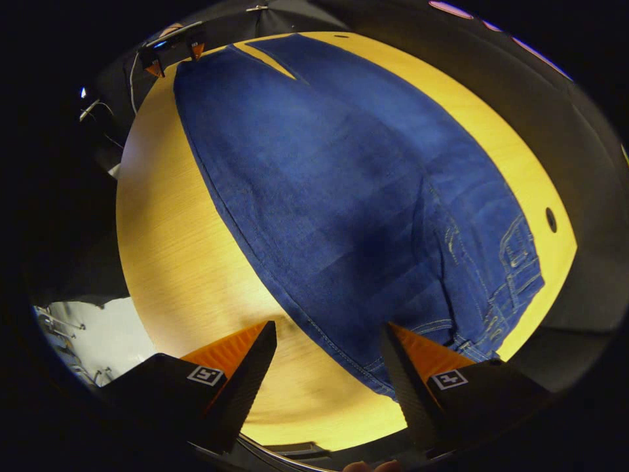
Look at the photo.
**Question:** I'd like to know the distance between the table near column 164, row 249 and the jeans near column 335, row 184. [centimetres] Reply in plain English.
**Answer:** As the crow flies, the table near column 164, row 249 to the jeans near column 335, row 184 is 16.8 centimeters.

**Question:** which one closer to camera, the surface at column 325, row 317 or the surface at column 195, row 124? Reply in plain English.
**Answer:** Of the surface at column 325, row 317 and the surface at column 195, row 124, the shallower in depth is the surface at column 325, row 317.

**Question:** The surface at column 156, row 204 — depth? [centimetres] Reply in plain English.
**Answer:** The depth of the surface at column 156, row 204 is 16.4 centimeters.

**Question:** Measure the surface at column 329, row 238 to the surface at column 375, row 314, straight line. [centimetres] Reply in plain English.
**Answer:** From the surface at column 329, row 238 to the surface at column 375, row 314 it is 8.0 centimeters.

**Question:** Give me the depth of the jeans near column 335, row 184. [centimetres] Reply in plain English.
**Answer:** The camera is separated from the jeans near column 335, row 184 by 17.3 centimeters.

